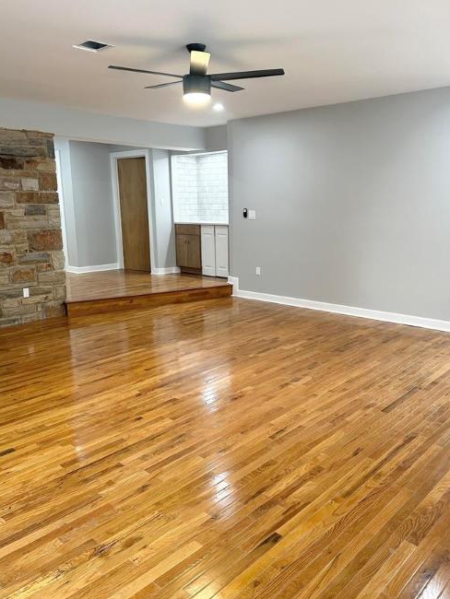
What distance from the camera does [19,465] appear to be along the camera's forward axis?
245 centimetres

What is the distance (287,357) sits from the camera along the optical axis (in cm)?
409

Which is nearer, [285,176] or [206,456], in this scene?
[206,456]

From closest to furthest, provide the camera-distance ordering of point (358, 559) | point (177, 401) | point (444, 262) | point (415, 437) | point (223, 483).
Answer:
point (358, 559) < point (223, 483) < point (415, 437) < point (177, 401) < point (444, 262)

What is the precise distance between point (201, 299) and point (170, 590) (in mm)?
5070

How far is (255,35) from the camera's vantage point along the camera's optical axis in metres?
3.07

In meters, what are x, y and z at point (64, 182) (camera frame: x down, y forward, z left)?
(-2.14, 8.30, 2.95)

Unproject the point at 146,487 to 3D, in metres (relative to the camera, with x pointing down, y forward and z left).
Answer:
(0.92, 2.24, 0.39)

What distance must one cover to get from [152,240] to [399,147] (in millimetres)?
4486

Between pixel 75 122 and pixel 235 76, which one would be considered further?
pixel 75 122

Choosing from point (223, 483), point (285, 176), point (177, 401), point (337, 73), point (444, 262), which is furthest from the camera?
point (285, 176)

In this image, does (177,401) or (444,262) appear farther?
(444,262)

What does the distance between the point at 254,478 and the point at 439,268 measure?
3530 mm

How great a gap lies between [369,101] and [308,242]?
178 centimetres

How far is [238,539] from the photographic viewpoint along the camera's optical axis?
1.88 metres

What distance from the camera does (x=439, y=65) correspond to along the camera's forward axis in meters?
3.81

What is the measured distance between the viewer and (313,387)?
11.2ft

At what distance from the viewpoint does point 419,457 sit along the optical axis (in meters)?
2.47

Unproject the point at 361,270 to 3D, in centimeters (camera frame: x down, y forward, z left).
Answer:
(-35, 545, -164)

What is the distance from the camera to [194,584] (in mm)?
1663

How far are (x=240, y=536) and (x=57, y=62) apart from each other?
3.64m

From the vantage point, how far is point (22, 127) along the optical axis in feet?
16.8

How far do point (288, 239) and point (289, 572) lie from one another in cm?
480
